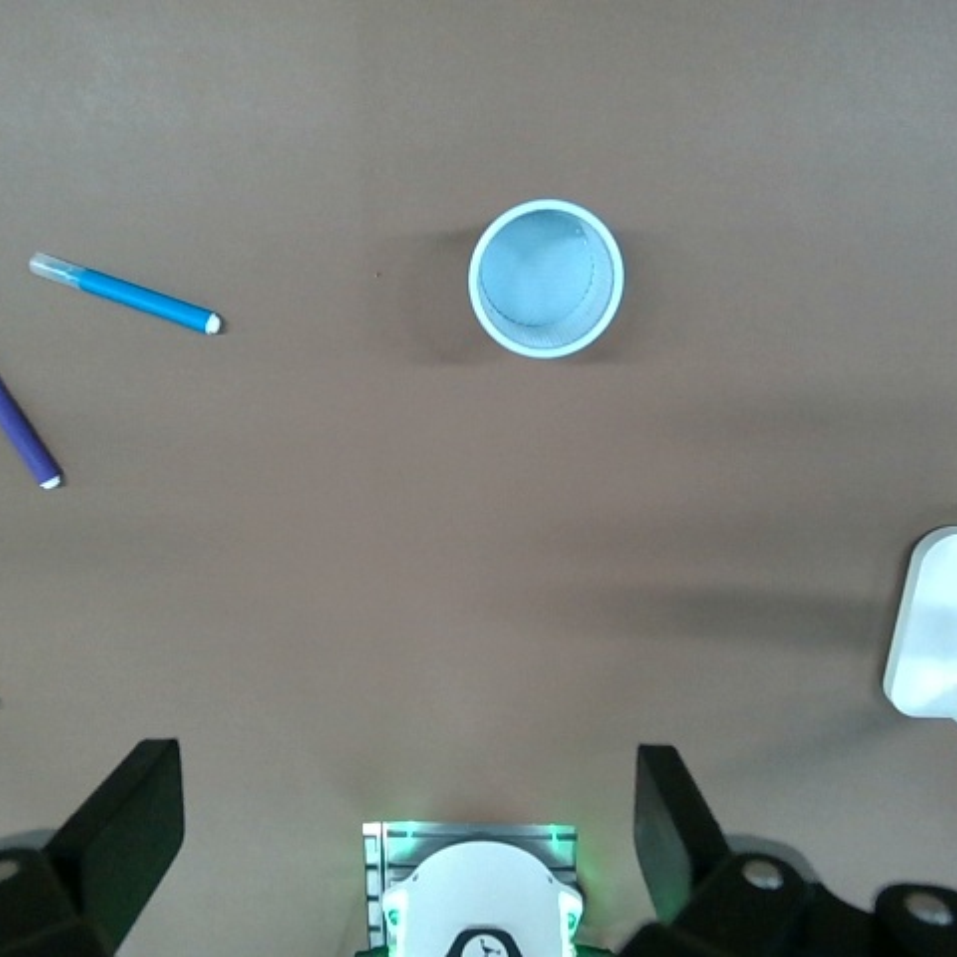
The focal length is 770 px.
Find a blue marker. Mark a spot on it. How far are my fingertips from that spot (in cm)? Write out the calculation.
Where the fingertips would meet: at (418, 762), depth ≈ 16.4 cm
Blue marker: at (46, 268), depth ≈ 54.1 cm
Forward = object depth - fingertip depth = 54.1 - 16.4 = 37.7 cm
Right of the fingertips ≈ -28.8 cm
Down from the fingertips ≈ -21.1 cm
Straight-line distance = √(forward² + right² + down²) = √(37.7² + (-28.8)² + (-21.1)²) = 51.9 cm
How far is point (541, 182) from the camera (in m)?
0.521
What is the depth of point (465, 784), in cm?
68.9
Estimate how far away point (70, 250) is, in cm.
54.0
